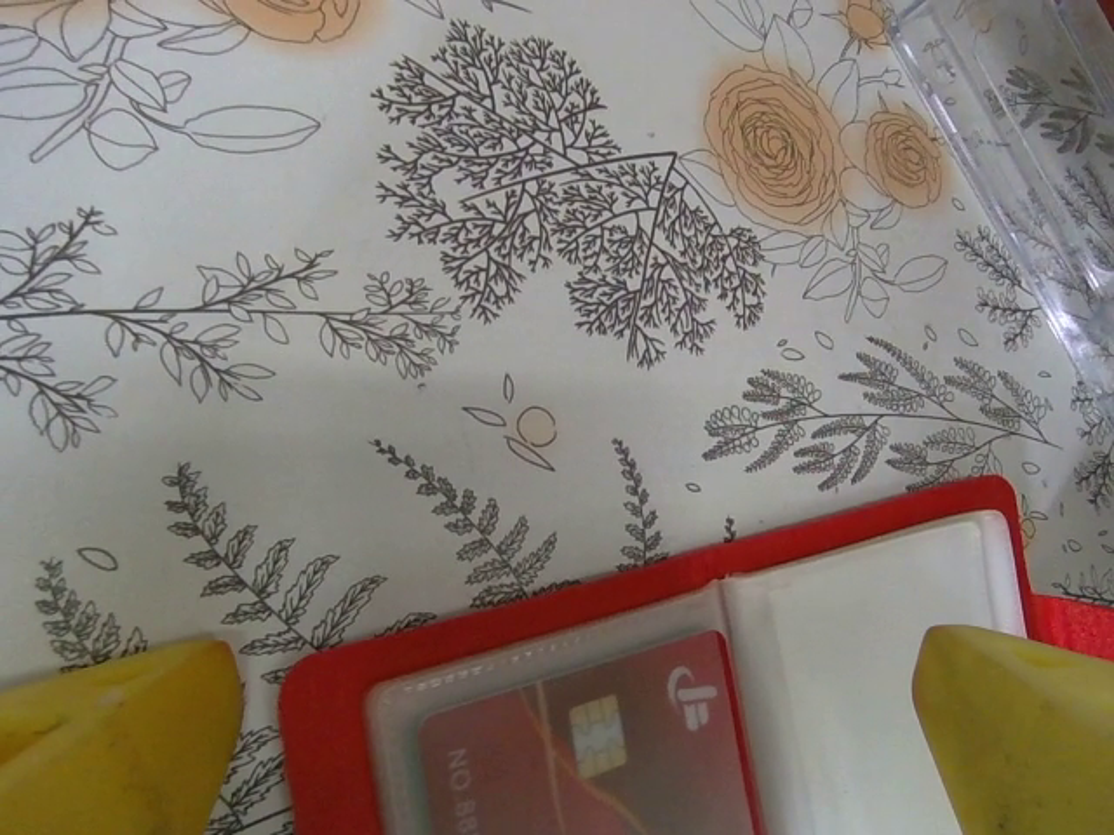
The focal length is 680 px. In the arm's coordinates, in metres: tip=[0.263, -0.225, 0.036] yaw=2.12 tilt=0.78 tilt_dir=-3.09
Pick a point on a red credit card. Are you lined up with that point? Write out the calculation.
Red credit card: pixel (620, 747)
Where the gripper would land, going straight down: (524, 651)
Gap right in the picture ≈ 0.018 m
Gap up in the picture ≈ -0.017 m
Picture right, in the arm's axes = (cos(yaw), sin(yaw)) = (cos(2.12), sin(2.12)) = (-0.522, 0.853)
Picture up, in the arm's axes = (-sin(yaw), cos(yaw)) = (-0.853, -0.522)
Move = gap right × picture right + gap up × picture up = 0.018 × (-0.522, 0.853) + (-0.017) × (-0.853, -0.522) = (0.005, 0.024) m
Target = tip + move = (0.263, -0.225) + (0.005, 0.024) = (0.268, -0.201) m
Distance to move = √(0.005² + 0.024²) = 0.025 m
Lined up (within 0.02 m)? 0.025 ≥ 0.02, so no
